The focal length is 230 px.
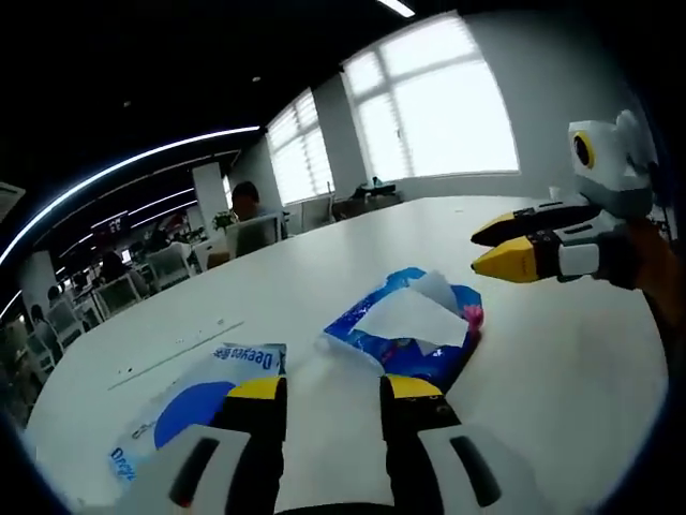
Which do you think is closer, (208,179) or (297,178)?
(297,178)

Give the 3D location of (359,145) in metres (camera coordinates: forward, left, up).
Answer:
(2.489, -0.218, 1.531)

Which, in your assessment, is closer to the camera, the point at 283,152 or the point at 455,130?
the point at 455,130

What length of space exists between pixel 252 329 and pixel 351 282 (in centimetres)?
18.6

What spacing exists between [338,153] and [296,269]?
2.772m

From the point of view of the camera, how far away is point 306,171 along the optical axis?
3.539m

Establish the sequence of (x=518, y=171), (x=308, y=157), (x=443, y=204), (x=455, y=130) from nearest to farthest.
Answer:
(x=443, y=204), (x=518, y=171), (x=455, y=130), (x=308, y=157)

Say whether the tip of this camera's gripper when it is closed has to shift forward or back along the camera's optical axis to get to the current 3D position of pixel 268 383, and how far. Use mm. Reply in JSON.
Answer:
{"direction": "back", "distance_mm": 32}

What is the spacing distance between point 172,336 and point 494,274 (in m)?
0.477

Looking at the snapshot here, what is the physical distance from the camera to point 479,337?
0.191 m

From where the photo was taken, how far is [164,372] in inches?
8.65

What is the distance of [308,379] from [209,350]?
0.564 ft

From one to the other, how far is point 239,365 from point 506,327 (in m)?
0.283

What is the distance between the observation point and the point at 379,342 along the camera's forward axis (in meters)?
0.146

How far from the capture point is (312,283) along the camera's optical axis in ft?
1.421

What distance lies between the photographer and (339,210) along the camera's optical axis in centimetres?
268.9

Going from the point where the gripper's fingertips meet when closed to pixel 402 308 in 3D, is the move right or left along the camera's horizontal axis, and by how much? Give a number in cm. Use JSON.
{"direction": "right", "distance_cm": 4.6}

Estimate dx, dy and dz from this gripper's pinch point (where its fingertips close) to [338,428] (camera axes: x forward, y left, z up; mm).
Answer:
(15, 0, -68)

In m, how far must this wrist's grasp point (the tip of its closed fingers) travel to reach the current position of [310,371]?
0.101

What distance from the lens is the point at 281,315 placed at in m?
0.333

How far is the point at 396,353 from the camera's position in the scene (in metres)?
0.145

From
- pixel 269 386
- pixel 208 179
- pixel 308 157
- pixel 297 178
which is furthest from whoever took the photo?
pixel 208 179

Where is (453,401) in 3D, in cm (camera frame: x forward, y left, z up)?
(13.5, -8.5, -10.0)

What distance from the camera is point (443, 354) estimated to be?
146mm

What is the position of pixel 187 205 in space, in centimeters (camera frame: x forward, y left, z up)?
(453.7, 388.2, 160.6)

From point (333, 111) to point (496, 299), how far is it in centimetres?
320.7

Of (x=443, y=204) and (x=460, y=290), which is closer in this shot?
(x=460, y=290)
